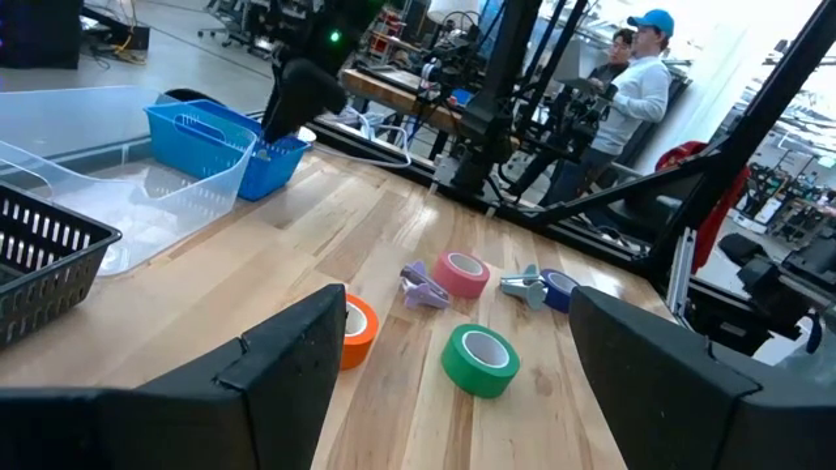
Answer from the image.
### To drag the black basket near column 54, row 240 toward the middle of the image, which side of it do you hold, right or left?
right

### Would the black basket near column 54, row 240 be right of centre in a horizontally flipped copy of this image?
yes

